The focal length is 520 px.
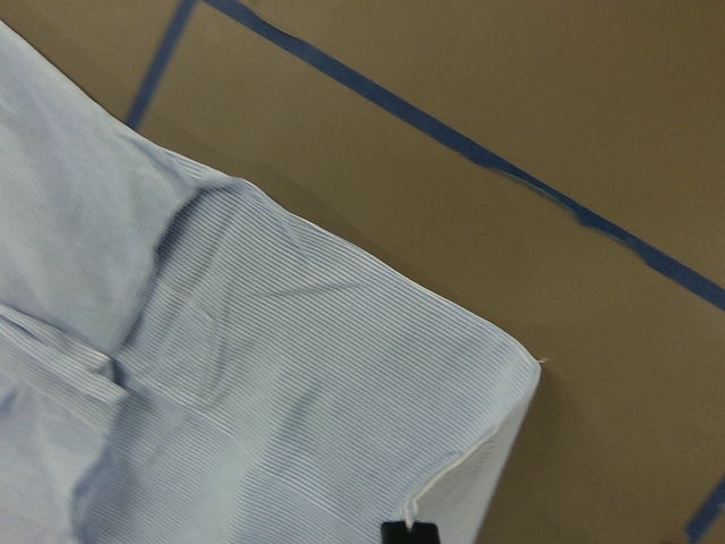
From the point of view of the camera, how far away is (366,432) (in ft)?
1.03

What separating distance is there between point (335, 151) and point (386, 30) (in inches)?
3.09

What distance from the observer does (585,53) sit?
304 mm

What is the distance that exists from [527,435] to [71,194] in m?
0.32

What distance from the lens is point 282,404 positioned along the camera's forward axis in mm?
316

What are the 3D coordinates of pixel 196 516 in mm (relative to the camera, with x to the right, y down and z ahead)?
(-105, 155, 329)

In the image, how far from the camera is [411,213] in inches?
12.76

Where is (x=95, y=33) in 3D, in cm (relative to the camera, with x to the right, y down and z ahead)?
(-17.6, -15.5, 34.2)

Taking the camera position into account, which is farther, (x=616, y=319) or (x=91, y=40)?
(x=91, y=40)

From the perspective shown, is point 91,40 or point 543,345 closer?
point 543,345

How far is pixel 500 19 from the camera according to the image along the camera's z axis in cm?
31.0

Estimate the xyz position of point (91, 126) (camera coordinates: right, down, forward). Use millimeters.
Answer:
(-170, -90, 326)

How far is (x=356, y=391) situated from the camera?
1.029 feet

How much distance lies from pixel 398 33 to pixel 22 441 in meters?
0.35

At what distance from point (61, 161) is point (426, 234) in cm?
23.3

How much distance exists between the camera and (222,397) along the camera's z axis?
0.32m

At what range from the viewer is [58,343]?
0.33 m

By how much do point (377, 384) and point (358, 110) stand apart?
16.8cm

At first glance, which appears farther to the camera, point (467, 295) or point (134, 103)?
point (134, 103)

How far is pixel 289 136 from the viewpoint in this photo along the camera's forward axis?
1.074ft

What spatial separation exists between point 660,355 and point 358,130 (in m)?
0.22
